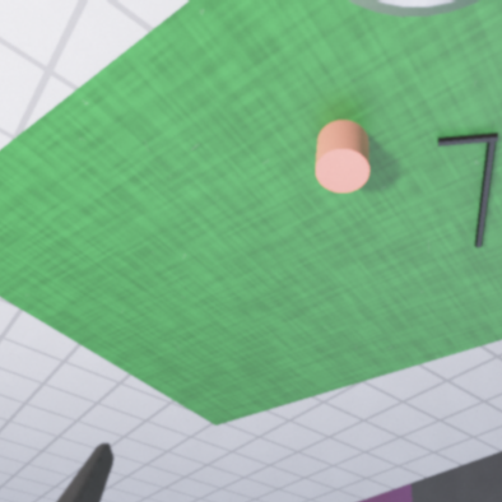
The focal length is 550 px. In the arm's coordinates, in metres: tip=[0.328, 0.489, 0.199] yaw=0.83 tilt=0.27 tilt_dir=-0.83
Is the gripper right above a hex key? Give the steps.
Hex key: at (487, 172)
Going straight down, the gripper lands at: (339, 57)
Error right in the image ≈ 0.082 m
Error up in the image ≈ -0.060 m
Image right, in the arm's axes = (cos(yaw), sin(yaw)) = (cos(0.83), sin(0.83)) = (0.675, 0.738)
Image up, in the arm's axes = (-sin(yaw), cos(yaw)) = (-0.738, 0.675)
Move = error right * image right + error up * image up = 0.082 * (0.675, 0.738) + (-0.060) * (-0.738, 0.675) = (0.100, 0.020) m
Goal = tip + move = (0.328, 0.489) + (0.100, 0.020) = (0.428, 0.509) m
Distance to move = sqrt(0.100^2 + 0.020^2) = 0.102 m
Lined up (within 0.02 m)? 0.102 >= 0.02, so no
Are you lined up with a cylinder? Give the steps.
Cylinder: at (343, 157)
Going straight down, the gripper lands at: (339, 57)
Error right in the image ≈ 0.003 m
Error up in the image ≈ -0.038 m
Image right, in the arm's axes = (cos(yaw), sin(yaw)) = (cos(0.83), sin(0.83)) = (0.675, 0.738)
Image up, in the arm's axes = (-sin(yaw), cos(yaw)) = (-0.738, 0.675)
Move = error right * image right + error up * image up = 0.003 * (0.675, 0.738) + (-0.038) * (-0.738, 0.675) = (0.030, -0.023) m
Goal = tip + move = (0.328, 0.489) + (0.030, -0.023) = (0.358, 0.466) m
Distance to move = sqrt(0.030^2 + (-0.023)^2) = 0.038 m
Lined up (within 0.02 m)? 0.038 >= 0.02, so no
